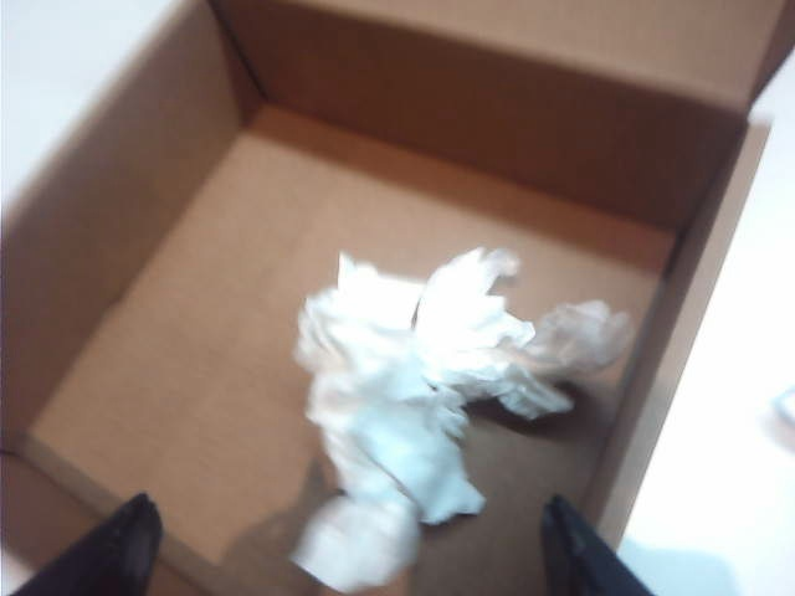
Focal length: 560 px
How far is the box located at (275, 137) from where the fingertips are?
about 8.1 in
